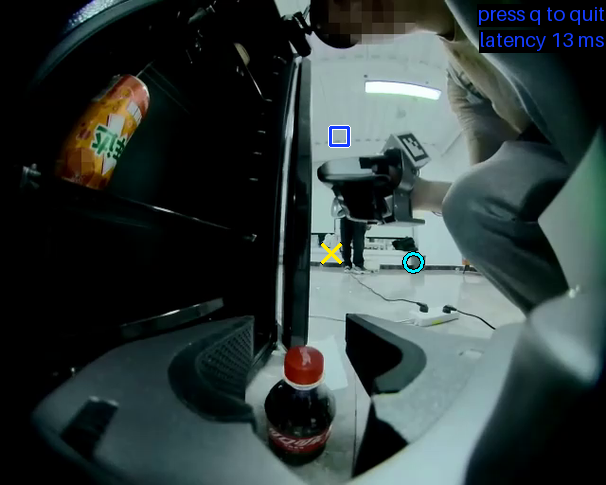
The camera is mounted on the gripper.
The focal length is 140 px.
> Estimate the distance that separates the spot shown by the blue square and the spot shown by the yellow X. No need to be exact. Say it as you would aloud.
two hundred seventy-one centimetres
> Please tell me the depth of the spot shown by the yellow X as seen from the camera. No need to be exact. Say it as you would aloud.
two hundred ninety-four centimetres
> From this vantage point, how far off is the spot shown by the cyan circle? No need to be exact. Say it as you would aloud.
two hundred fifty-seven centimetres
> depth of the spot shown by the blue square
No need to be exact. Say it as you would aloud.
two hundred eighty-four centimetres
